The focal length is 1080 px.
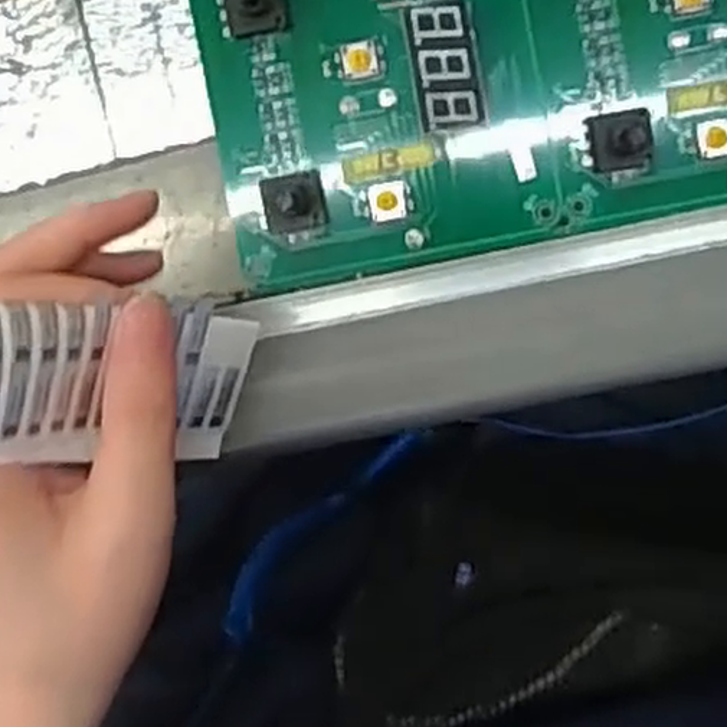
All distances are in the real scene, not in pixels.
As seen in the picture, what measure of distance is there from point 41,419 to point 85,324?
0.96 inches

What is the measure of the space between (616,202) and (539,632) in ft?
0.63

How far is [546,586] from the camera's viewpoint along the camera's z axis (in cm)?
44.4

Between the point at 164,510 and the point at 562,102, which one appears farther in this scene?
the point at 562,102

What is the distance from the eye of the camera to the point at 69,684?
0.923ft

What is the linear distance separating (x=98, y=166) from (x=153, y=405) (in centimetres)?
19.9

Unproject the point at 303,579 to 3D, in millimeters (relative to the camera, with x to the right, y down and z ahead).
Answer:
(-25, 89, 461)

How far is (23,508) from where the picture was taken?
0.846 feet

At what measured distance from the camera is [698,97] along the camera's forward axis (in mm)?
320

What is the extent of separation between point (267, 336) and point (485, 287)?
6.8 centimetres

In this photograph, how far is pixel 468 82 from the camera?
31.3 cm

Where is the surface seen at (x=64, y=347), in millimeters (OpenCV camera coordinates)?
(-70, -4, 256)

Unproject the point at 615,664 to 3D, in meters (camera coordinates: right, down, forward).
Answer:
(0.088, 0.104, 0.388)

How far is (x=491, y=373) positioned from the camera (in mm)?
330

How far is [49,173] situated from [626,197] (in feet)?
0.78

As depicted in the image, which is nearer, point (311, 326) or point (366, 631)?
point (311, 326)

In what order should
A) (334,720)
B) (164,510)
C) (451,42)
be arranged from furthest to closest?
(334,720), (451,42), (164,510)

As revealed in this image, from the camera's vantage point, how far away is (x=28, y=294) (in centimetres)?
25.5

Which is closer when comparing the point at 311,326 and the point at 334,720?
the point at 311,326

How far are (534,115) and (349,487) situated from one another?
0.693 ft

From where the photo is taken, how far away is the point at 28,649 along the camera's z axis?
274 mm

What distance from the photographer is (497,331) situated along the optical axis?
32.7 cm

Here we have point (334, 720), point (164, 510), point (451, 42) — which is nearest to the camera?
point (164, 510)
